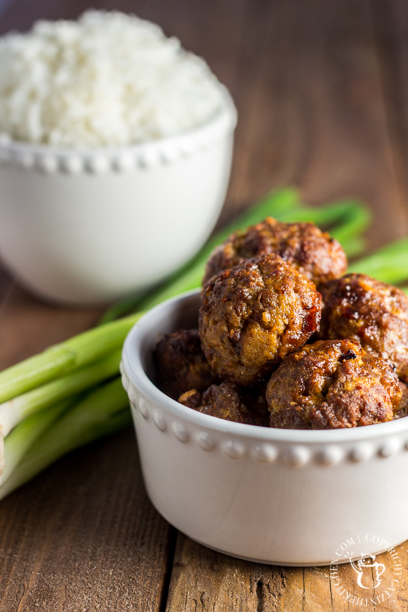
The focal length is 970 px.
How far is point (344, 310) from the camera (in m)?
0.27
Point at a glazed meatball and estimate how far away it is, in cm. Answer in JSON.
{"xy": [285, 246], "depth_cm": 29.0}
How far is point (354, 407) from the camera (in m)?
0.25
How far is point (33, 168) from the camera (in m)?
0.36
